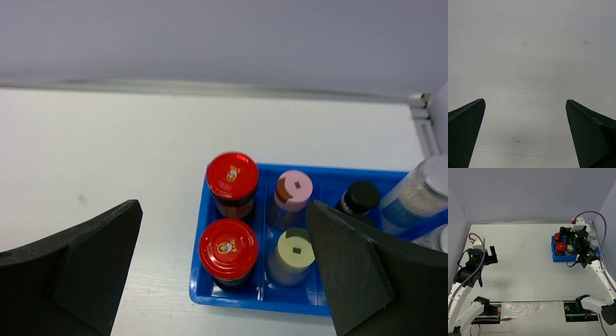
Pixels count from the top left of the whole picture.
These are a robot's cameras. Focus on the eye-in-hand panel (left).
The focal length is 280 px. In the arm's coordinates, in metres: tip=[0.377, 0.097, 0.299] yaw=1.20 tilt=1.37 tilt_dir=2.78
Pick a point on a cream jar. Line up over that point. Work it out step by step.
Cream jar: pixel (294, 252)
Going straight down, the gripper lands at: (231, 263)
Gap right in the picture ≈ 0.073 m
Gap up in the picture ≈ 0.016 m
Picture right, in the arm's axes = (cos(yaw), sin(yaw)) = (cos(1.20), sin(1.20)) = (0.362, 0.932)
Picture up, in the arm's axes = (-sin(yaw), cos(yaw)) = (-0.932, 0.362)
Move = gap right · picture right + gap up · picture up = 0.073 · (0.362, 0.932) + 0.016 · (-0.932, 0.362) = (0.012, 0.074) m
Goal = tip + move = (0.377, 0.097) + (0.012, 0.074) = (0.389, 0.171) m
Length of the move = √(0.012² + 0.074²) = 0.075 m
Lined up to begin with (within 0.02 m)? 0.075 ≥ 0.02, so no
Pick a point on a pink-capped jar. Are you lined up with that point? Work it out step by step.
Pink-capped jar: pixel (294, 191)
Going straight down, the gripper lands at: (231, 263)
Gap right in the picture ≈ 0.082 m
Gap up in the picture ≈ 0.094 m
Picture right, in the arm's axes = (cos(yaw), sin(yaw)) = (cos(1.20), sin(1.20)) = (0.362, 0.932)
Picture up, in the arm's axes = (-sin(yaw), cos(yaw)) = (-0.932, 0.362)
Move = gap right · picture right + gap up · picture up = 0.082 · (0.362, 0.932) + 0.094 · (-0.932, 0.362) = (-0.058, 0.110) m
Goal = tip + move = (0.377, 0.097) + (-0.058, 0.110) = (0.319, 0.207) m
Length of the move = √((-0.058)² + 0.110²) = 0.124 m
Lined up (within 0.02 m)? 0.124 ≥ 0.02, so no
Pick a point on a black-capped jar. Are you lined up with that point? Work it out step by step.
Black-capped jar: pixel (360, 197)
Going straight down, the gripper lands at: (231, 263)
Gap right in the picture ≈ 0.166 m
Gap up in the picture ≈ 0.085 m
Picture right, in the arm's axes = (cos(yaw), sin(yaw)) = (cos(1.20), sin(1.20)) = (0.362, 0.932)
Picture up, in the arm's axes = (-sin(yaw), cos(yaw)) = (-0.932, 0.362)
Move = gap right · picture right + gap up · picture up = 0.166 · (0.362, 0.932) + 0.085 · (-0.932, 0.362) = (-0.019, 0.185) m
Goal = tip + move = (0.377, 0.097) + (-0.019, 0.185) = (0.358, 0.282) m
Length of the move = √((-0.019)² + 0.185²) = 0.186 m
Lined up (within 0.02 m)? 0.186 ≥ 0.02, so no
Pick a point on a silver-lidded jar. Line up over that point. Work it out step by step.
Silver-lidded jar: pixel (420, 192)
Going straight down, the gripper lands at: (231, 263)
Gap right in the picture ≈ 0.226 m
Gap up in the picture ≈ 0.080 m
Picture right, in the arm's axes = (cos(yaw), sin(yaw)) = (cos(1.20), sin(1.20)) = (0.362, 0.932)
Picture up, in the arm's axes = (-sin(yaw), cos(yaw)) = (-0.932, 0.362)
Move = gap right · picture right + gap up · picture up = 0.226 · (0.362, 0.932) + 0.080 · (-0.932, 0.362) = (0.007, 0.240) m
Goal = tip + move = (0.377, 0.097) + (0.007, 0.240) = (0.384, 0.337) m
Length of the move = √(0.007² + 0.240²) = 0.240 m
Lined up to begin with (within 0.02 m)? 0.240 ≥ 0.02, so no
